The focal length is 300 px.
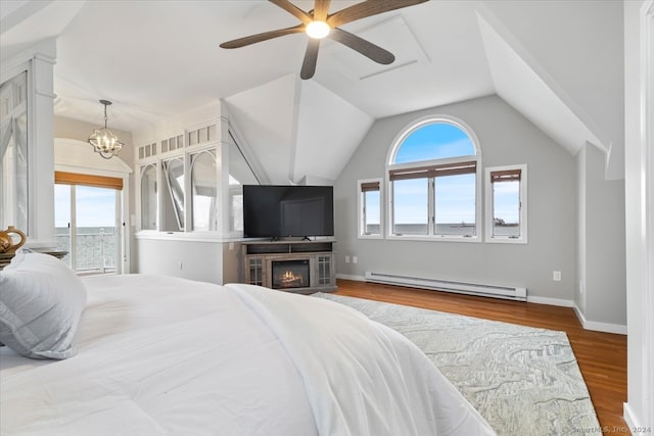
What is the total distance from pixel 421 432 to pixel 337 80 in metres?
3.79

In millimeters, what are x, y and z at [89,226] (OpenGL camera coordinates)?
(-4068, -140, -5117)

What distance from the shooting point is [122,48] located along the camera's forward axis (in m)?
3.08

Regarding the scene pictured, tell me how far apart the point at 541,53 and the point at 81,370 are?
11.1ft

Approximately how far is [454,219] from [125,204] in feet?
19.2

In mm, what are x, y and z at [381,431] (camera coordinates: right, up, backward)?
(150, -585, -819)

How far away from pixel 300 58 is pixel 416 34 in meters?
1.26

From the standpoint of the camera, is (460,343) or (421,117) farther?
(421,117)

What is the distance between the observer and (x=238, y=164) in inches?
189

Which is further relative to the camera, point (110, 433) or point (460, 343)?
point (460, 343)

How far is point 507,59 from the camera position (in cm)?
289

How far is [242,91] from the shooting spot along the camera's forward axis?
4.13 meters

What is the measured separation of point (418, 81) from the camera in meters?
3.80

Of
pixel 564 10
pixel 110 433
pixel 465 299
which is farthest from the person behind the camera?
pixel 465 299

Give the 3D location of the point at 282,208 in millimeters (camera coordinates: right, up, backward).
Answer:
(-707, 146, -4750)

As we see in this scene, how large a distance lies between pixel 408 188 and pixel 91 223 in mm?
5446

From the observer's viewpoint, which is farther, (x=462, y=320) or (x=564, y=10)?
(x=462, y=320)

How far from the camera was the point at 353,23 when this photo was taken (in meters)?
2.74

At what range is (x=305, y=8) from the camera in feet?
8.55

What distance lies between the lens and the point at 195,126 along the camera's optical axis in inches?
188

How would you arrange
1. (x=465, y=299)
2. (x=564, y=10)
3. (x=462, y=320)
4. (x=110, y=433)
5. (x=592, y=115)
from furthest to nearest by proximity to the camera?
(x=465, y=299), (x=462, y=320), (x=592, y=115), (x=564, y=10), (x=110, y=433)

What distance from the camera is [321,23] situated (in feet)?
6.91

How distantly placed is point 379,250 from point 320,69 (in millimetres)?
3019
